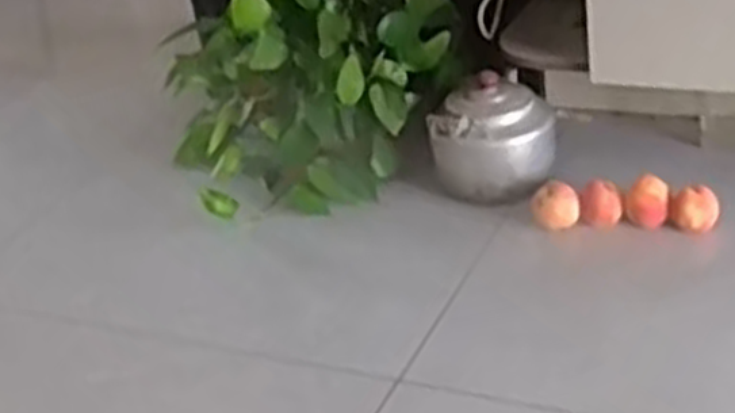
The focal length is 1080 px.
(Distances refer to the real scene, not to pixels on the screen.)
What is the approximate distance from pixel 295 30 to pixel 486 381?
69.7 cm

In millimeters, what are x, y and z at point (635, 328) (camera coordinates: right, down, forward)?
(352, 160, 1402)

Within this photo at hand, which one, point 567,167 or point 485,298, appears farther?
point 567,167

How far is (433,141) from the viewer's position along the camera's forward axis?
5.434 ft

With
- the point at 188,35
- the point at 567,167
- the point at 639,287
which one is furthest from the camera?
the point at 188,35

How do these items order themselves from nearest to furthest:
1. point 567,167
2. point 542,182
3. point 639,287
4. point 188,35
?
point 639,287 < point 542,182 < point 567,167 < point 188,35

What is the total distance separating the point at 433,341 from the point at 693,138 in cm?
64.7

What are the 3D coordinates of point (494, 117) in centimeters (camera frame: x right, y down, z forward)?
(19.2, -13.5, 161.7)

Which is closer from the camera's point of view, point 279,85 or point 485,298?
point 485,298

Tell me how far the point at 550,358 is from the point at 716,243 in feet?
1.047

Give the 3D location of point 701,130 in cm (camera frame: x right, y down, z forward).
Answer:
(55.8, -12.6, 176.5)

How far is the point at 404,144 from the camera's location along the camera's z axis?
5.713 feet

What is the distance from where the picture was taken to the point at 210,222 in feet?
5.888

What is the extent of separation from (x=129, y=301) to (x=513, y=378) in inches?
25.30

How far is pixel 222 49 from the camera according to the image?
6.009ft

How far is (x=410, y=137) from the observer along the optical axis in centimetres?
174.4

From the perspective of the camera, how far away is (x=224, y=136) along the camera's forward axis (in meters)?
1.792

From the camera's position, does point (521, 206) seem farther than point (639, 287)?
Yes

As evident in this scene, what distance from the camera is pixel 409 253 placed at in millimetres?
1599

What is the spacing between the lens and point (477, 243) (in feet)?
5.229

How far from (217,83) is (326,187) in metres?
0.277

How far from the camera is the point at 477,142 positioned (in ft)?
5.300

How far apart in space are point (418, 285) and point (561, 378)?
0.909ft
